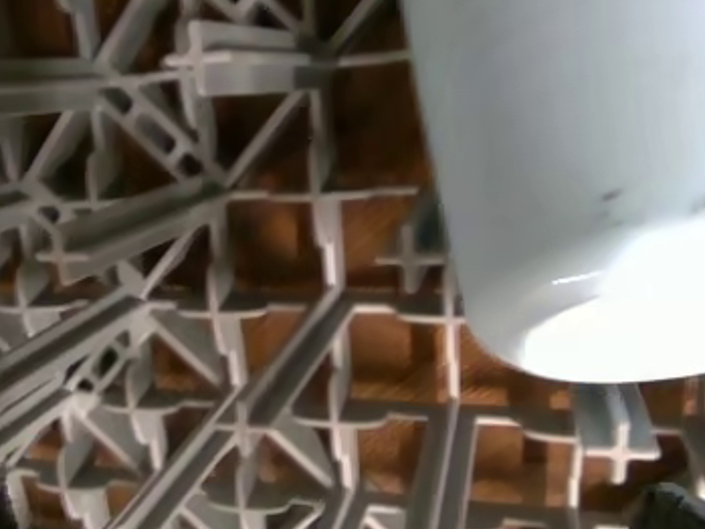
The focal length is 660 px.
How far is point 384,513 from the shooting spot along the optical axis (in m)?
0.230

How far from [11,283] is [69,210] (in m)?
0.046

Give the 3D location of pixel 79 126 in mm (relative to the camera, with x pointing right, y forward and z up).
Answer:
(-92, 218, 47)

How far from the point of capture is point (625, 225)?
0.102m

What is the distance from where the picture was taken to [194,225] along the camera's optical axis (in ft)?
0.630

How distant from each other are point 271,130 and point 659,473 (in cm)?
16.8

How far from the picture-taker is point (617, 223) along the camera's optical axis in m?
0.103

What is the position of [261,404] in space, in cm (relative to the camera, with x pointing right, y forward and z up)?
(-2.3, 16.3, -3.5)

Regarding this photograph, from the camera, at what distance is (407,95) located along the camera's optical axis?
20.0 centimetres

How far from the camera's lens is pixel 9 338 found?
9.73 inches

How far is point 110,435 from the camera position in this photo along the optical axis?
248 mm

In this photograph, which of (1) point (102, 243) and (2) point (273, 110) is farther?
(2) point (273, 110)

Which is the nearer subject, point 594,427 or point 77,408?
point 594,427

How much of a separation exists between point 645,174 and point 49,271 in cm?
20.9

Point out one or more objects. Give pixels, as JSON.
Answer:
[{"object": "light blue cup", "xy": [625, 136]}]

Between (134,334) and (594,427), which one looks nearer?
(594,427)

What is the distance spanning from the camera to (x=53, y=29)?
8.51 inches

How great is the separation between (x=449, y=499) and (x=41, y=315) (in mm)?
158
